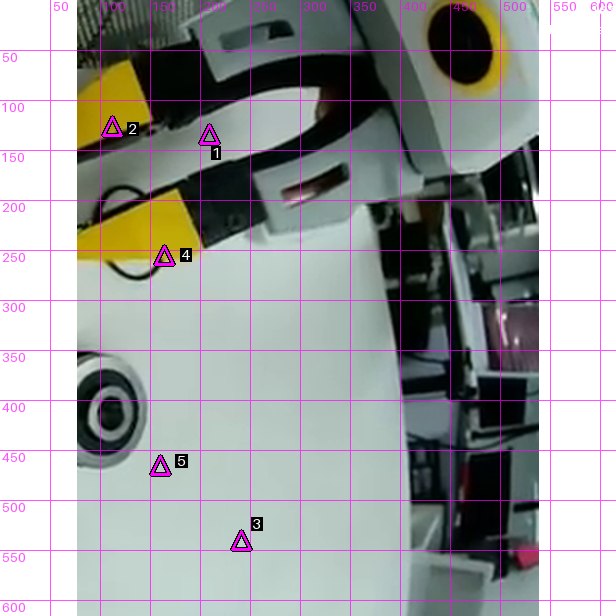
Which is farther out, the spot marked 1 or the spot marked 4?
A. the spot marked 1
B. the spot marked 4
A.
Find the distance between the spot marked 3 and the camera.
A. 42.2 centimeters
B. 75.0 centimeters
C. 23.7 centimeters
C.
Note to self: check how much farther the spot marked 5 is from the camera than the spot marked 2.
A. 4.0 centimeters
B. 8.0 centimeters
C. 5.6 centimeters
B.
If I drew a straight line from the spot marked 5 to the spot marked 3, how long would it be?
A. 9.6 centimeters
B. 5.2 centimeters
A.
